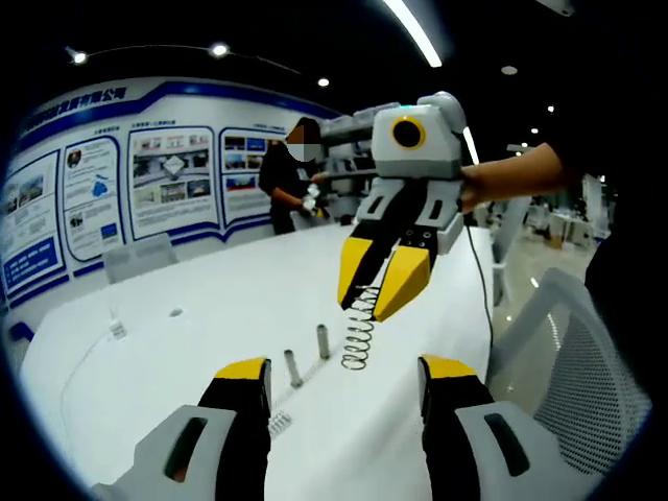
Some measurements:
Question: Give me the depth of the spot at <280, 240>. Tell me briefly.
Answer: Its depth is about 121.9 cm.

Question: Give me the depth of the spot at <353, 251>. Tell me briefly.
Answer: Its depth is about 14.4 cm.

Question: Give me the depth of the spot at <474, 233>. Tell me briefly.
Answer: Its depth is about 115.1 cm.

Question: Give me the depth of the spot at <418, 318>. Tell me briefly.
Answer: Its depth is about 39.4 cm.

Question: Give me the depth of the spot at <291, 105>. Tell me briefly.
Answer: Its depth is about 249.2 cm.

Question: Give me the depth of the spot at <432, 257>. Tell me briefly.
Answer: Its depth is about 13.4 cm.

Question: If you measured straight from the spot at <474, 233> to the spot at <280, 240> with a ruler, what would you get? Tell me briefly.
Answer: 114.5 cm or so.

Question: Tell me the distance from the viewpoint to the spot at <490, 284>. Tell me briefly.
Answer: I'd estimate 49.2 cm.

